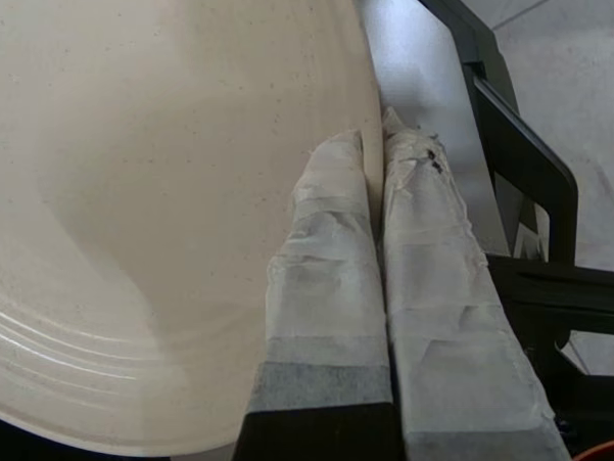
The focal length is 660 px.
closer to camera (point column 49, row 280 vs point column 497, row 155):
Point column 49, row 280.
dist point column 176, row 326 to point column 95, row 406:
3.4 cm.
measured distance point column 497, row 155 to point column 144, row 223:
30.0 cm.
